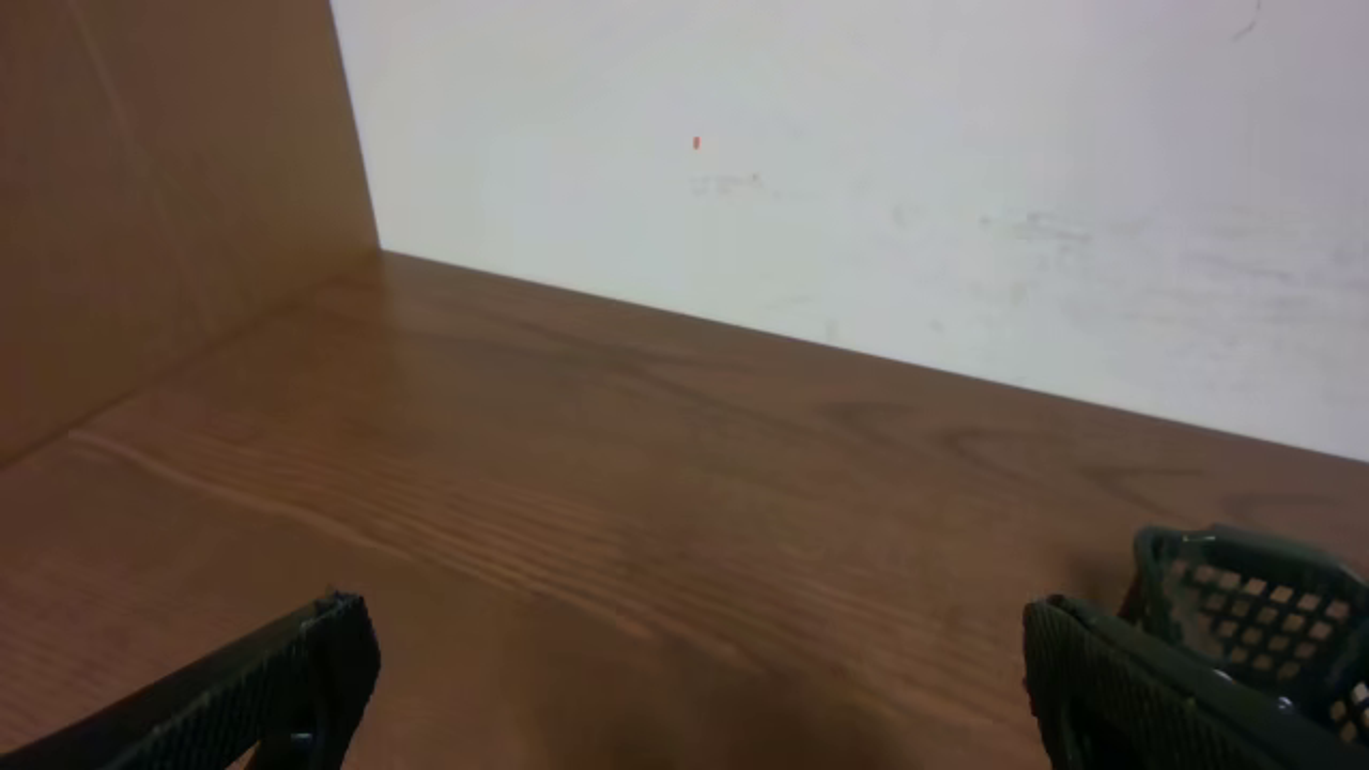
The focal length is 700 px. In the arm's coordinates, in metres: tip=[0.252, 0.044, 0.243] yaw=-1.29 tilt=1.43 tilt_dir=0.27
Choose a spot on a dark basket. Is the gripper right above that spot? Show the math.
Dark basket: at (1243, 595)
Going straight down, the gripper lands: below the image
Offset right in the image ≈ 0.303 m
Offset up in the image ≈ 0.172 m
Image right, in the arm's axes = (cos(yaw), sin(yaw)) = (cos(-1.29), sin(-1.29)) = (0.277, -0.961)
Image up, in the arm's axes = (-sin(yaw), cos(yaw)) = (0.961, 0.277)
Move = offset right × image right + offset up × image up = 0.303 × (0.277, -0.961) + 0.172 × (0.961, 0.277) = (0.249, -0.244) m
New position = tip + move = (0.252, 0.044) + (0.249, -0.244) = (0.501, -0.200) m
Length of the move = √(0.249² + (-0.244)²) = 0.349 m
Lined up (within 0.02 m)? 0.349 ≥ 0.02, so no
